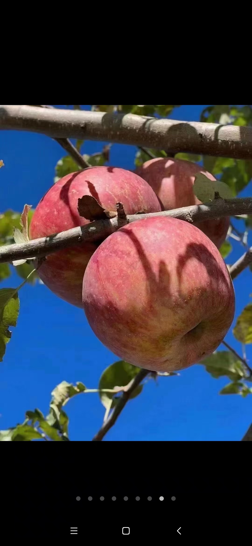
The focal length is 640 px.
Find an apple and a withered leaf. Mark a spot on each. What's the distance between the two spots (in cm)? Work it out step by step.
Apple: at (159, 294), depth ≈ 29.7 cm
Withered leaf: at (92, 209), depth ≈ 31.7 cm
Offset in the image plane ≈ 5.2 cm
Depth offset = 31.7 - 29.7 = 2.0 cm
Straight-line distance = √(offset in the image plane² + depth offset²) = √(5.2² + 2.0²) = 5.6 cm
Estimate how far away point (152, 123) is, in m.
0.39
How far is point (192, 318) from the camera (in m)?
0.30
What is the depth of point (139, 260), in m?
0.30
